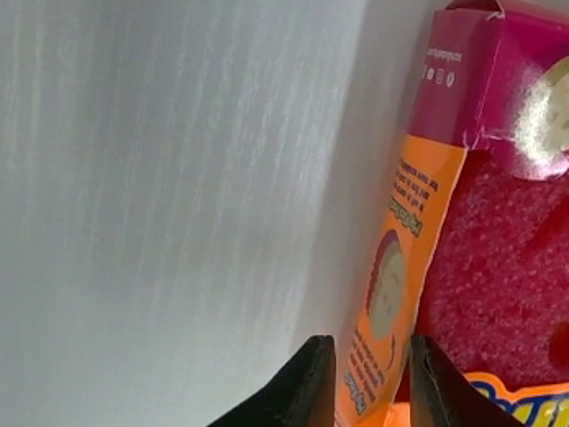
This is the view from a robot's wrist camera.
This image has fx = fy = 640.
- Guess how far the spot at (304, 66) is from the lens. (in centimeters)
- The spot at (304, 66) sits about 16.1 centimeters away.
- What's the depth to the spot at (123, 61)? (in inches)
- Around 6.2 inches.
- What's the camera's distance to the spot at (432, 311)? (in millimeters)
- About 135 millimeters from the camera.
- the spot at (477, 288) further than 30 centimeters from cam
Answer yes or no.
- no
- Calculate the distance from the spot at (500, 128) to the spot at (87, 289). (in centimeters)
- 11.0 centimeters
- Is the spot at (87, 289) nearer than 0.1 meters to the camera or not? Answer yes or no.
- no
